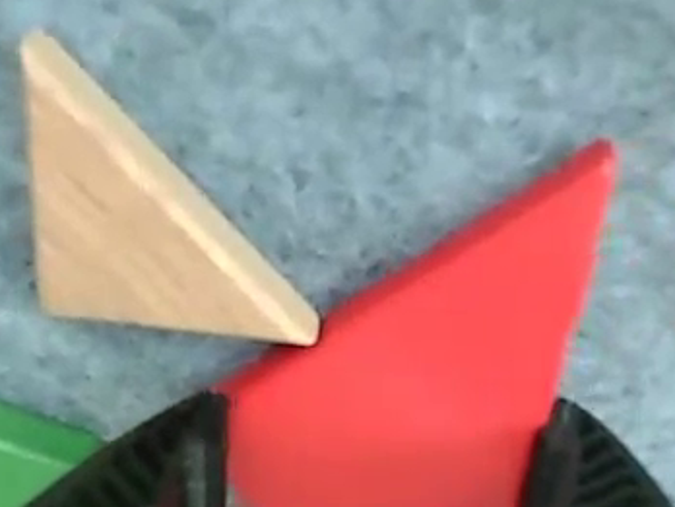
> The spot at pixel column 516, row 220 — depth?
I'd estimate 98 millimetres.
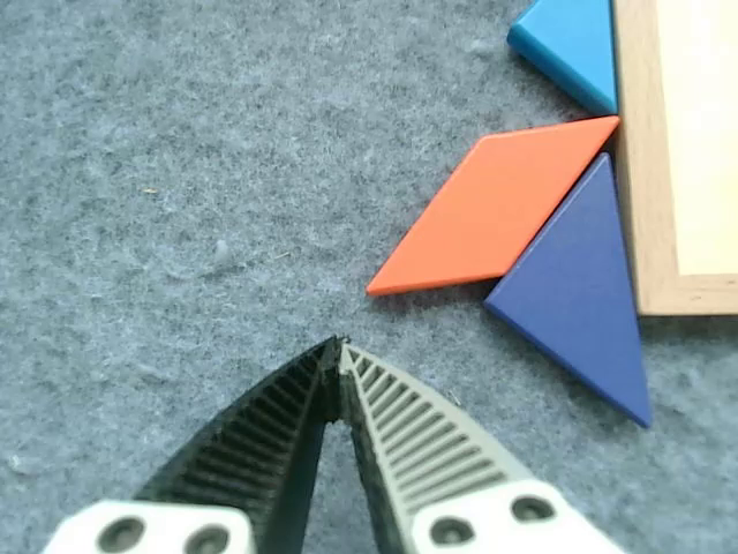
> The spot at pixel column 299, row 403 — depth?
I'd estimate 107 millimetres.
